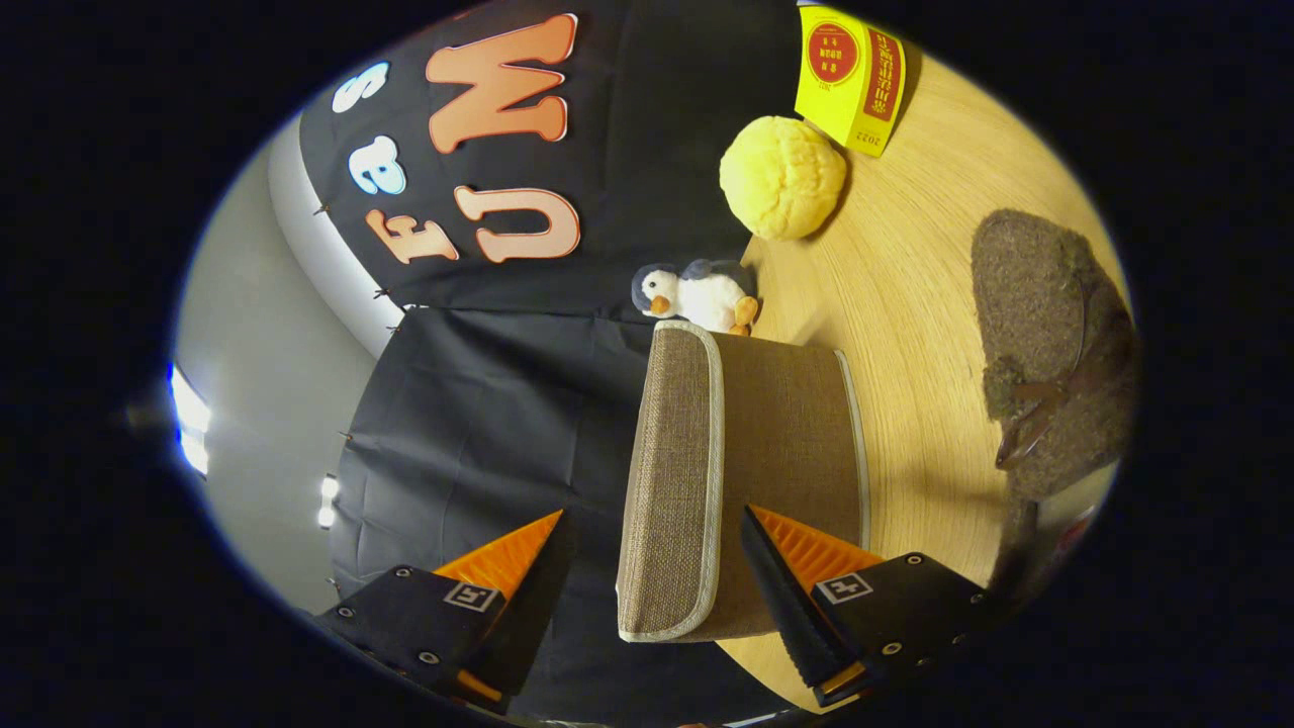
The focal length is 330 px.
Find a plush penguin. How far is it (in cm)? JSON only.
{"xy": [703, 294], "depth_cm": 50.6}
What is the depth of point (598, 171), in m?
0.535
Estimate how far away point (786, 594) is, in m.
0.075
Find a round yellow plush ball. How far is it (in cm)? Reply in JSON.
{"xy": [779, 165], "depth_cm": 23.3}
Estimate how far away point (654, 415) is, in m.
0.197
